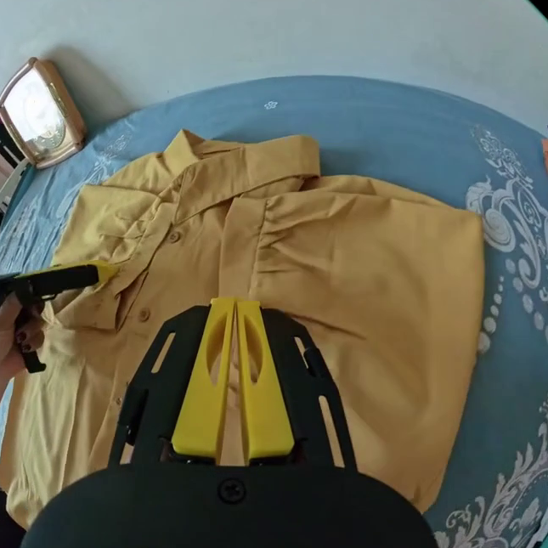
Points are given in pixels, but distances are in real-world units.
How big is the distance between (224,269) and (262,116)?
1.166 feet

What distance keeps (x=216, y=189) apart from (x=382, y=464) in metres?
0.379

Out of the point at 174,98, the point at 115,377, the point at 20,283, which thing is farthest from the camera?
the point at 174,98

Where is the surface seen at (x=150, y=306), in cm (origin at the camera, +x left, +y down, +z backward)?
(16.8, 4.1, -29.3)

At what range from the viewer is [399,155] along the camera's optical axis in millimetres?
335

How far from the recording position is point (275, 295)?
0.253 meters

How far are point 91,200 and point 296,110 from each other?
1.570 ft

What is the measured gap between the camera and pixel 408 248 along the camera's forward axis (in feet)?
0.841

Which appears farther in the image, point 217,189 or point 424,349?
point 217,189

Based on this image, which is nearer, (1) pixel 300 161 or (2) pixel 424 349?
(2) pixel 424 349

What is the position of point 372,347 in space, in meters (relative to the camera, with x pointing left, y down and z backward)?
(-0.101, 0.070, -0.223)

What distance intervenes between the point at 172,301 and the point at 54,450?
348 millimetres

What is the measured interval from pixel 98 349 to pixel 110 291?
0.298 ft

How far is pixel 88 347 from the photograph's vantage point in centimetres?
28.0

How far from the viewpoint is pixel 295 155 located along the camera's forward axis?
0.299m

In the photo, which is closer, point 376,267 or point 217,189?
point 376,267

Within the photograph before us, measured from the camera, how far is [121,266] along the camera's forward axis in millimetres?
327

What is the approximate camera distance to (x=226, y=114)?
18.36 inches

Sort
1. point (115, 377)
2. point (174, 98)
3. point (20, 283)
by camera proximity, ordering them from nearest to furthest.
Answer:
point (20, 283)
point (115, 377)
point (174, 98)

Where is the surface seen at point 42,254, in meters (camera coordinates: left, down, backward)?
(0.603, -0.078, -0.439)

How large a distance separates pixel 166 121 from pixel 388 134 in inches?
20.65

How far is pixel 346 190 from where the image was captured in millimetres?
291

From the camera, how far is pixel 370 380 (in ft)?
0.681
